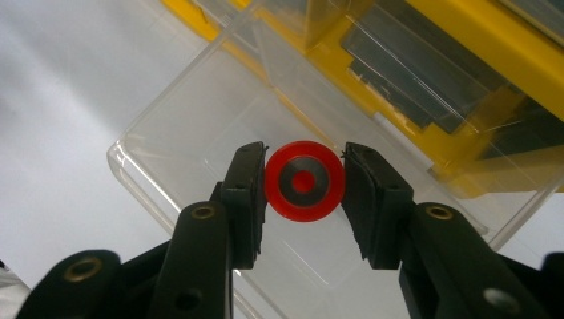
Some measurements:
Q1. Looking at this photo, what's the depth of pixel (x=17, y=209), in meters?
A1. 0.293 meters

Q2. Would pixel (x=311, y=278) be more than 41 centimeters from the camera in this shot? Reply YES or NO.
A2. NO

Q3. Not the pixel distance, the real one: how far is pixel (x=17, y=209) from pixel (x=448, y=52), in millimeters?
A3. 406 millimeters

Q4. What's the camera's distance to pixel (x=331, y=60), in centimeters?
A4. 18.4 centimeters

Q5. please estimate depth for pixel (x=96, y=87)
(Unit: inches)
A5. 12.2 inches

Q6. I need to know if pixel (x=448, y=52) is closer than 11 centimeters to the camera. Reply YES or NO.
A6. NO

